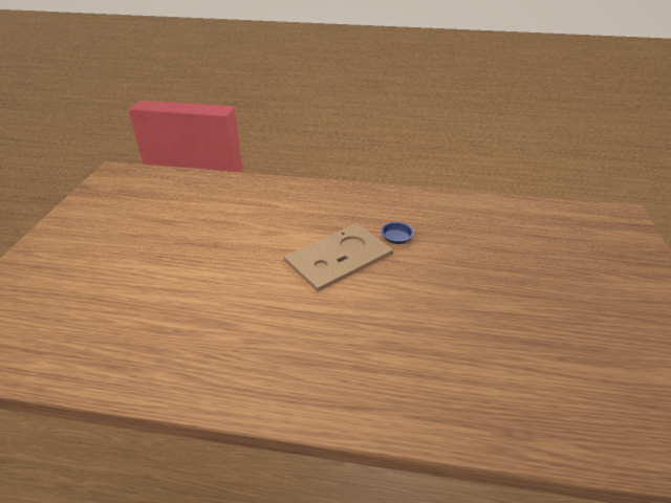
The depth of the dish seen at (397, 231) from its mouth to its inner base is 1 cm.
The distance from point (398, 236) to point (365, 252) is 9 cm.
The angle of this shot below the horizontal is 39 deg.
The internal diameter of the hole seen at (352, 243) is 5 cm.
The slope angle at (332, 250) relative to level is 0 deg.
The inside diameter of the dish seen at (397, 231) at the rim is 5 cm.
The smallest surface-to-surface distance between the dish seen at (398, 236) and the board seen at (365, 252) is 1 cm.
